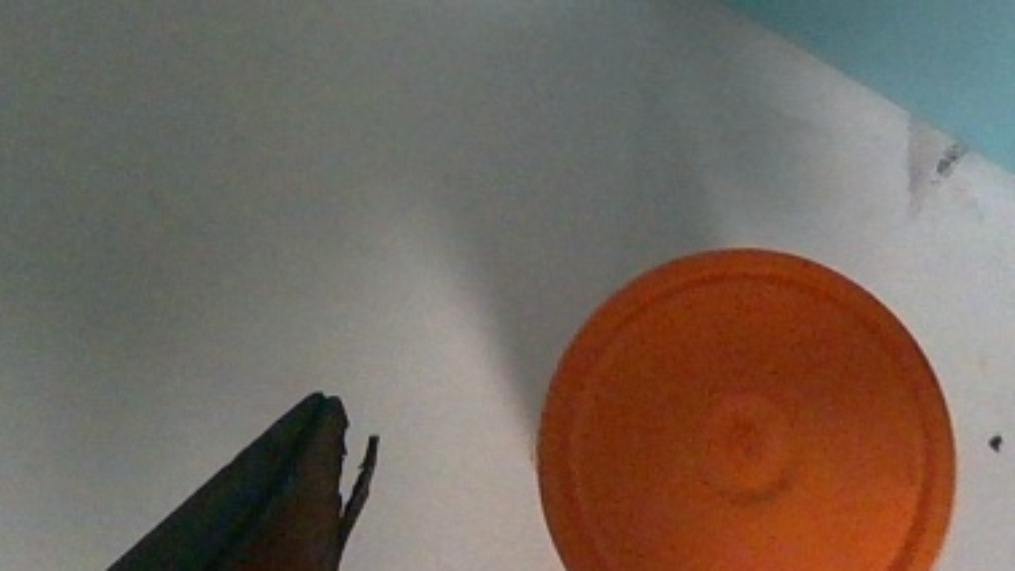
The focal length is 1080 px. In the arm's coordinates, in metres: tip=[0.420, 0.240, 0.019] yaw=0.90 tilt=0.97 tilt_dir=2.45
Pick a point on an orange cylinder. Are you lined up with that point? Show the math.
Orange cylinder: at (749, 459)
Spot straight below the gripper: (715, 441)
Offset right in the picture ≈ 0.003 m
Offset up in the picture ≈ -0.001 m
Picture right, in the arm's axes = (cos(yaw), sin(yaw)) = (cos(0.90), sin(0.90)) = (0.622, 0.783)
Picture up, in the arm's axes = (-sin(yaw), cos(yaw)) = (-0.783, 0.622)
Move = offset right · picture right + offset up · picture up = 0.003 · (0.622, 0.783) + (-0.001) · (-0.783, 0.622) = (0.003, 0.002) m
Target = tip + move = (0.420, 0.240) + (0.003, 0.002) = (0.423, 0.242) m
Distance to move = √(0.003² + 0.002²) = 0.004 m
Lined up (within 0.02 m)? 0.004 < 0.02, so yes
